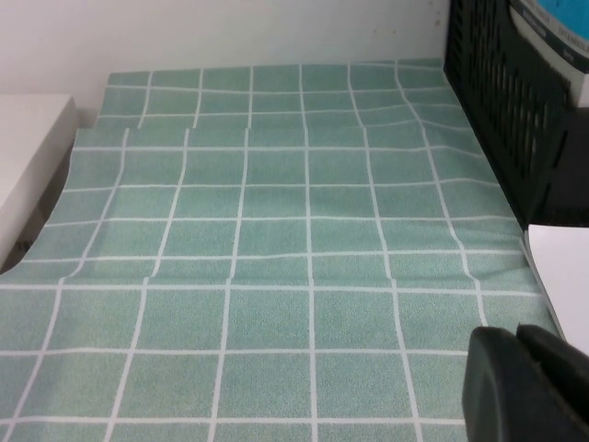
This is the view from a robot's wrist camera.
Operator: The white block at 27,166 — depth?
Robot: 49.2 cm, roughly.
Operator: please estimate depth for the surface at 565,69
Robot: I'd estimate 34.0 cm.
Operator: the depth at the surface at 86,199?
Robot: Roughly 45.0 cm from the viewpoint.
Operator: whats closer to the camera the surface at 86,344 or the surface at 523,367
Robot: The surface at 523,367, it seems.
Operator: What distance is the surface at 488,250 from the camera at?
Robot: Its depth is about 38.7 cm.
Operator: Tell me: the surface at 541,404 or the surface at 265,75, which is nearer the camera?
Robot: The surface at 541,404, it seems.
